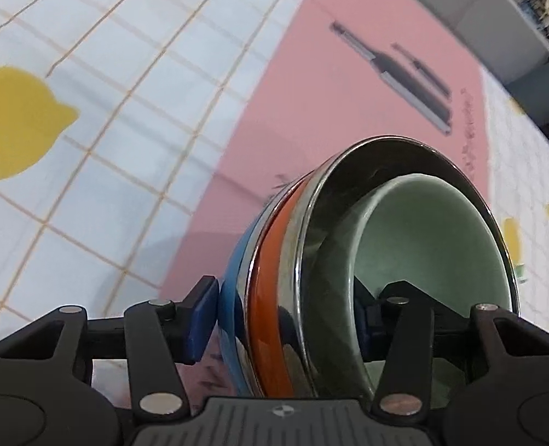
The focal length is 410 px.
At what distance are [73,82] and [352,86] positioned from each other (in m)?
0.23

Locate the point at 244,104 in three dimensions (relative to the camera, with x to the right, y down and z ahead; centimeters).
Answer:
(-2.0, -7.8, 26.6)

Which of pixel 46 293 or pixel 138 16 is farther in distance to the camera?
pixel 138 16

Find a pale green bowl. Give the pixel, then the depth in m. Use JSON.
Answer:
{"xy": [428, 243], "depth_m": 0.185}

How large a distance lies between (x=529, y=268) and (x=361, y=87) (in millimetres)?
302

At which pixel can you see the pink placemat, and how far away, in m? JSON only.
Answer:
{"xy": [334, 85], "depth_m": 0.320}

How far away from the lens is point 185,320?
4.19 inches

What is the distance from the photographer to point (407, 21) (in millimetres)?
438

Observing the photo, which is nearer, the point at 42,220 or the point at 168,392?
the point at 168,392

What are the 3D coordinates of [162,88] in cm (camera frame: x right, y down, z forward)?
(-6.9, -8.1, 23.7)

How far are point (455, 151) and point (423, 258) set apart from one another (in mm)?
252

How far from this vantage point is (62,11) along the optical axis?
21.1 centimetres

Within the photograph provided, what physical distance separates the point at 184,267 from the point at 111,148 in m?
0.08

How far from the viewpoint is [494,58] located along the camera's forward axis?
1495mm

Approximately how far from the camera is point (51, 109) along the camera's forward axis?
196mm

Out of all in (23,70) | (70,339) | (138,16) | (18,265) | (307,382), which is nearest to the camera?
(70,339)

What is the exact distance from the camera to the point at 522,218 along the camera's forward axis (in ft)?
1.47

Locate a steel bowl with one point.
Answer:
[323, 232]

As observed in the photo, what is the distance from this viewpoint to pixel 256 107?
0.891 feet

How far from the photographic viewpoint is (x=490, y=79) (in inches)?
20.76
